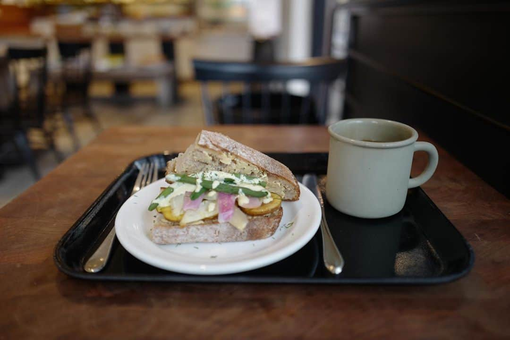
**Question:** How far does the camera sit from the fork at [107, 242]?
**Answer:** ~47.5 cm

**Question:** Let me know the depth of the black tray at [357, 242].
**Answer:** ~48.7 cm

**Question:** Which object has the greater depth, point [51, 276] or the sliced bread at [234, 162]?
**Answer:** the sliced bread at [234, 162]

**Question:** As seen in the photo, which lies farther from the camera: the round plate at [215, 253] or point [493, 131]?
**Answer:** point [493, 131]

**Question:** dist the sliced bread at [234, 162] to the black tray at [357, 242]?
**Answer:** ~15.1 cm

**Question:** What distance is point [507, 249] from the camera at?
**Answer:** ~47.4 cm

